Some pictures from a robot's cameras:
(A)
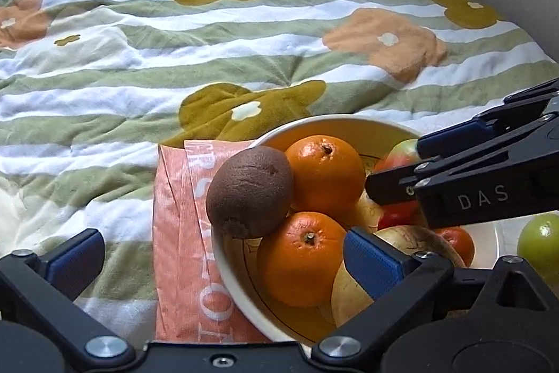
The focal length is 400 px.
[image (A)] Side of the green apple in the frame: right.
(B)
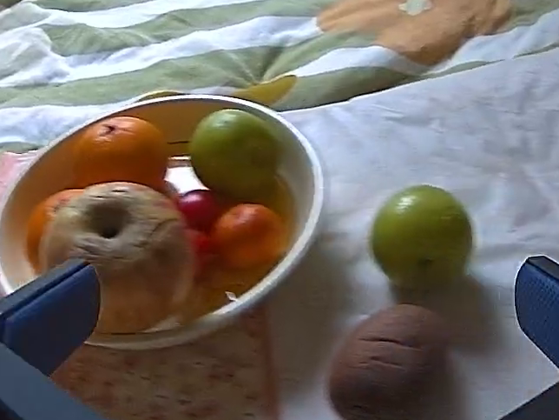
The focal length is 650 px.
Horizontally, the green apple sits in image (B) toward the right.
